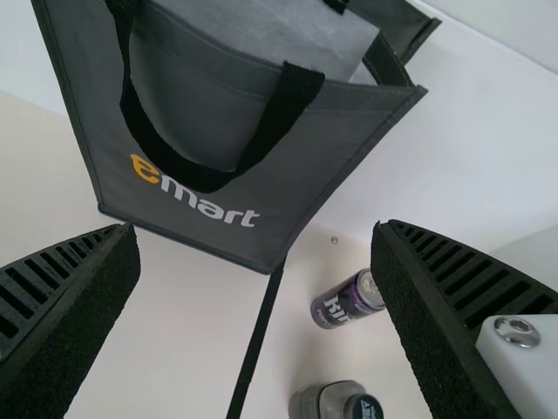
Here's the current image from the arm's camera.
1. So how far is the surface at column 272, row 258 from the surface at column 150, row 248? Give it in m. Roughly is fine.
Estimated: 0.19 m.
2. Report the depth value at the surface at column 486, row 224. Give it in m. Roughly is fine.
0.53 m.
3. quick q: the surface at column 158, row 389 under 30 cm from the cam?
No
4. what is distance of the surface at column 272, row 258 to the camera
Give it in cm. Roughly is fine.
That's 51 cm.
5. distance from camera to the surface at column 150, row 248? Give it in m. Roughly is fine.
Somewhere near 0.53 m.
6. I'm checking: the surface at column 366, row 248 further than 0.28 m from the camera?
Yes
